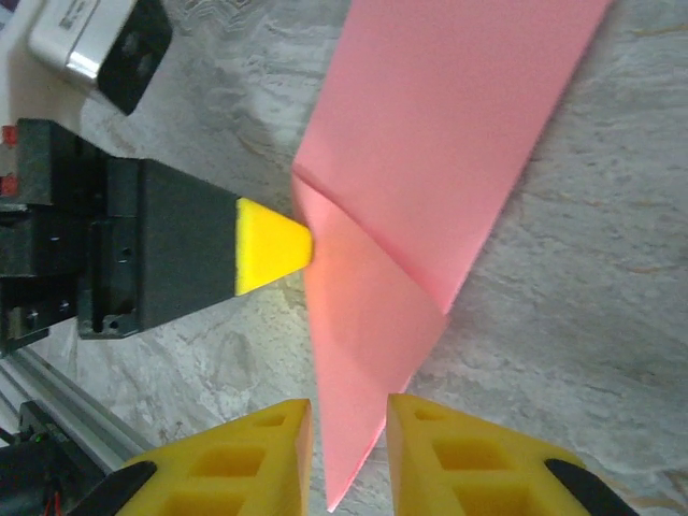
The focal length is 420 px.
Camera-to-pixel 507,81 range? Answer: 128 millimeters
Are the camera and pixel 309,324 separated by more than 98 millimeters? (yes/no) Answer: Yes
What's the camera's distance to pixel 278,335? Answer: 191 millimeters
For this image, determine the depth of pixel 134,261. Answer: 144 millimeters
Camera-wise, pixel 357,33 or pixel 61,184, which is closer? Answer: Pixel 61,184
